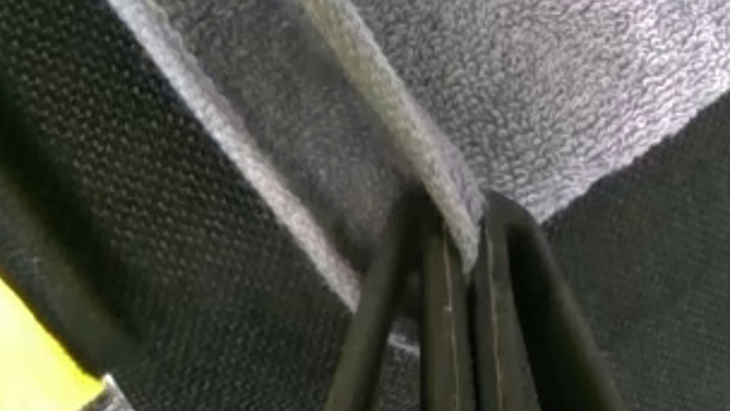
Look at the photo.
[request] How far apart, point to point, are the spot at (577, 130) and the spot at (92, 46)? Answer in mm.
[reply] about 85 millimetres
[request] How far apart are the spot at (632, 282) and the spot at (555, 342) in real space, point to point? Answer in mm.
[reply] about 59 millimetres
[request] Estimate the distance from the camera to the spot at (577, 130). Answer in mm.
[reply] about 145 millimetres
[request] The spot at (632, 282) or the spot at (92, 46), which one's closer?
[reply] the spot at (92, 46)
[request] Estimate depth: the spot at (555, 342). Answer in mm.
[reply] about 102 millimetres
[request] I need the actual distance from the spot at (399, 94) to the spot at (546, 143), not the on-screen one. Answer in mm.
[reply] about 33 millimetres
